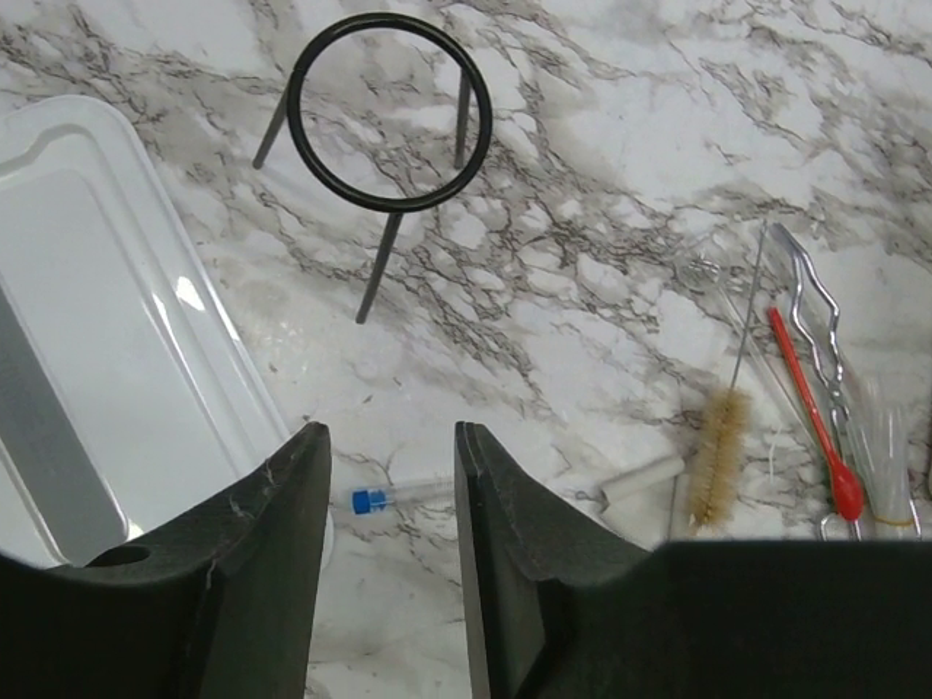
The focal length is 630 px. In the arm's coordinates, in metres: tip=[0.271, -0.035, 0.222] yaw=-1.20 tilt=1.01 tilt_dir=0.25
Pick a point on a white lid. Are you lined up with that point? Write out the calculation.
White lid: at (24, 348)
Where the gripper would land if lowered vertically: (337, 438)
Error right in the picture ~ -0.159 m
Error up in the picture ~ 0.045 m
Picture right, in the arm's axes = (cos(yaw), sin(yaw)) = (cos(-1.20), sin(-1.20)) = (0.362, -0.932)
Picture up, in the arm's axes = (-sin(yaw), cos(yaw)) = (0.932, 0.362)
Move = error right * picture right + error up * picture up = -0.159 * (0.362, -0.932) + 0.045 * (0.932, 0.362) = (-0.016, 0.164) m
New position = tip + move = (0.271, -0.035) + (-0.016, 0.164) = (0.255, 0.129) m
Distance to move = sqrt((-0.016)**2 + 0.164**2) = 0.165 m
Lined up (within 0.02 m)? 0.165 >= 0.02, so no
